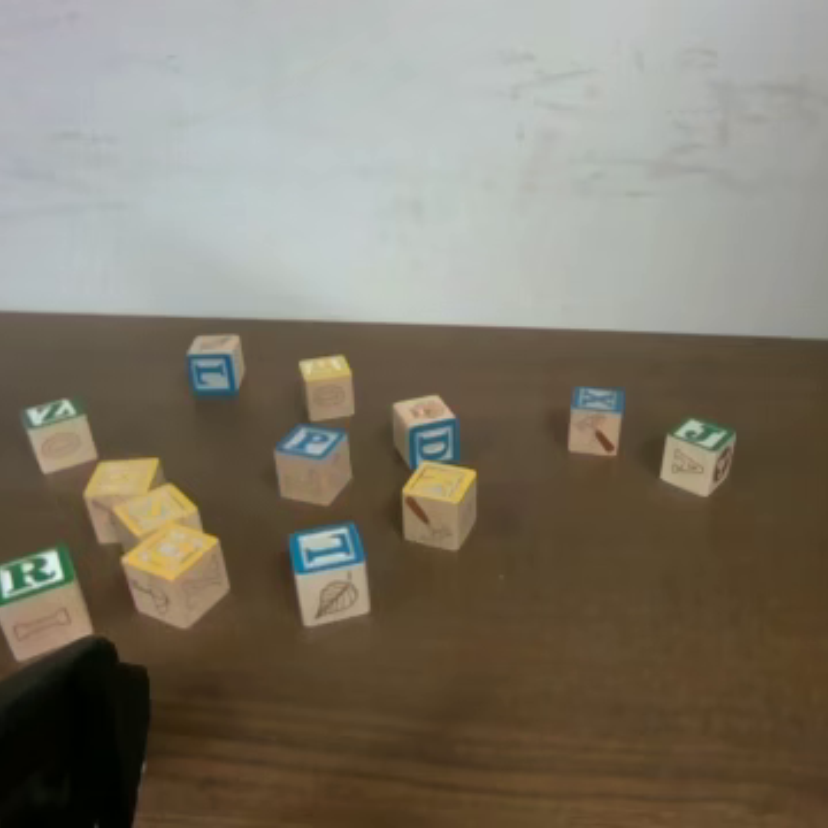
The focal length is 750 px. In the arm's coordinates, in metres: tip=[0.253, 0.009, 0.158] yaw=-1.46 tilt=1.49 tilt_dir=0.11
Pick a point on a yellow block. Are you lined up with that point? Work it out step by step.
Yellow block: pixel (442, 481)
Going straight down, the gripper lands: below the picture
Offset right in the picture ≈ -0.024 m
Offset up in the picture ≈ 0.245 m
Picture right, in the arm's axes = (cos(yaw), sin(yaw)) = (cos(-1.46), sin(-1.46)) = (0.111, -0.994)
Picture up, in the arm's axes = (-sin(yaw), cos(yaw)) = (0.994, 0.111)
Move = offset right · picture right + offset up · picture up = -0.024 · (0.111, -0.994) + 0.245 · (0.994, 0.111) = (0.241, 0.051) m
New position = tip + move = (0.253, 0.009) + (0.241, 0.051) = (0.494, 0.060) m
Length of the move = √(0.241² + 0.051²) = 0.246 m
Lined up (within 0.02 m)? 0.246 ≥ 0.02, so no
